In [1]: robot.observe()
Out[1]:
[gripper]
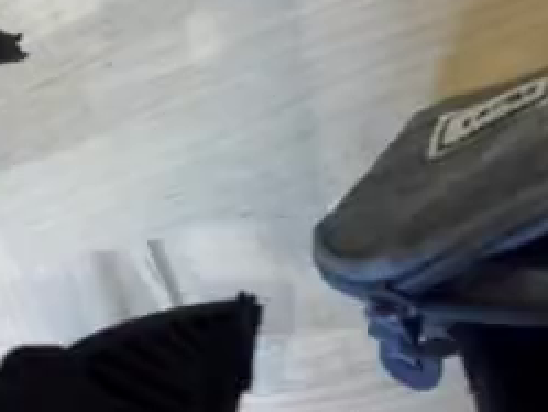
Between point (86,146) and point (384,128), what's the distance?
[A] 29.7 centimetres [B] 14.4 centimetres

B

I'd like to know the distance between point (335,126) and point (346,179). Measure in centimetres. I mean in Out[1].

1.9 centimetres

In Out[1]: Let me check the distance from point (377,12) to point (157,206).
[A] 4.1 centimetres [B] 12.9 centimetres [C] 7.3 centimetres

B

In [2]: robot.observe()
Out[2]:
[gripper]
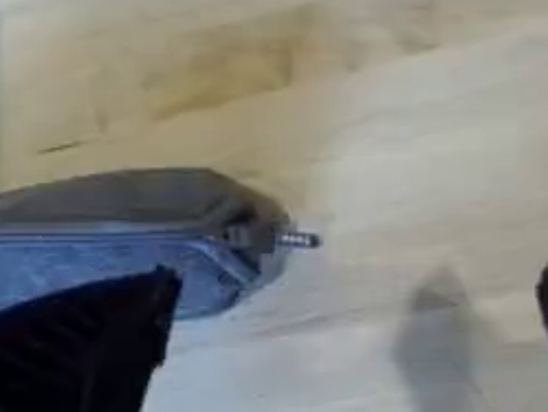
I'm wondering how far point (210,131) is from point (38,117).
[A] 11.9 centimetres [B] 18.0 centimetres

A

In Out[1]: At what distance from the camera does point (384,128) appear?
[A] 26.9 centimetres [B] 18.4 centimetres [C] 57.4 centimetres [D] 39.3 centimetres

A

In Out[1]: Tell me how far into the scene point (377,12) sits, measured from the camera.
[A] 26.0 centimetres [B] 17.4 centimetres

A

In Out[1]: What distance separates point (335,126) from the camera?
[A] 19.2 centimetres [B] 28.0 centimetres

B

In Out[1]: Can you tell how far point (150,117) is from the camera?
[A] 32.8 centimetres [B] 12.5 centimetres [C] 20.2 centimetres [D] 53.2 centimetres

A

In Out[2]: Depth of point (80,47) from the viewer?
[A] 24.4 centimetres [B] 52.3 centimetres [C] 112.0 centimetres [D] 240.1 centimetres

B

